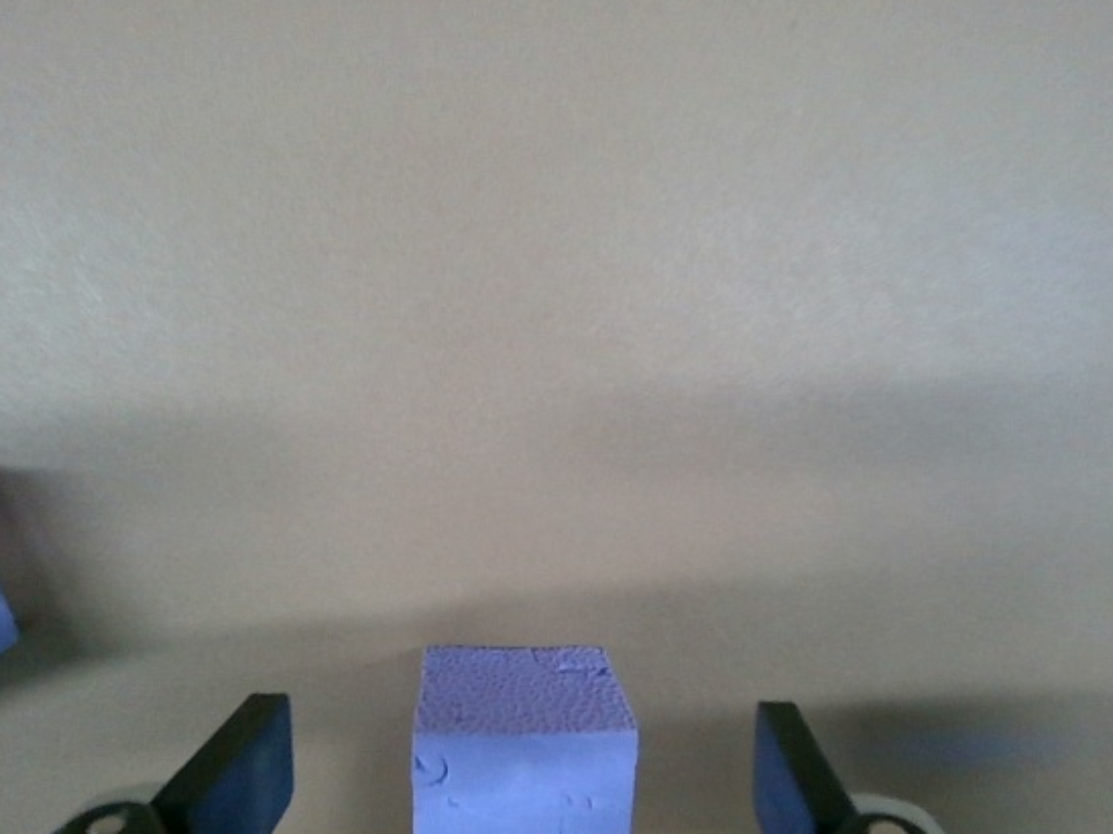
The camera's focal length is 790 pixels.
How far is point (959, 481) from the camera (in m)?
0.280
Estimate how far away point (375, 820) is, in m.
0.263
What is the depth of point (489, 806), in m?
0.203
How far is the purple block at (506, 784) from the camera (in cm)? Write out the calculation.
Physical span ≈ 5.8 cm
Edge pixels: (412, 784), (635, 784)
Span in the image = 635 - 412 = 223 px
Depth = focal length * physical span / span in the image = 790 * 5.8 / 223 = 20.5 cm
